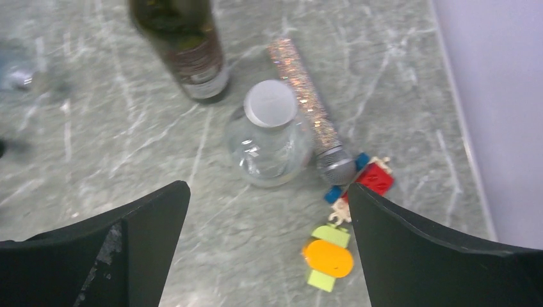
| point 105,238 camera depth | 8 centimeters |
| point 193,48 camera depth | 27 centimeters |
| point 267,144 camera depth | 25 centimeters |
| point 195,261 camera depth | 38 centimeters |
